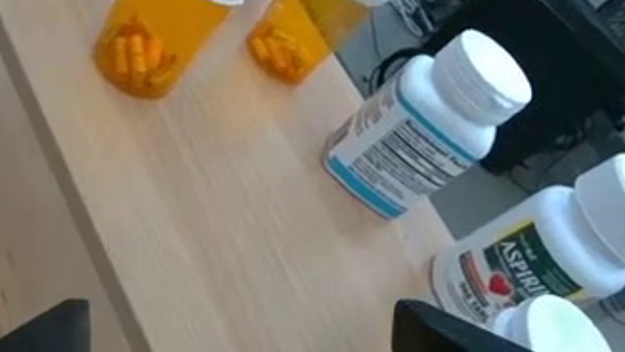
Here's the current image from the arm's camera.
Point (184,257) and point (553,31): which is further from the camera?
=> point (553,31)
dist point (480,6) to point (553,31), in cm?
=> 25.8
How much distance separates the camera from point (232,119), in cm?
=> 28.3
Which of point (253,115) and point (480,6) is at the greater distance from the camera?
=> point (480,6)
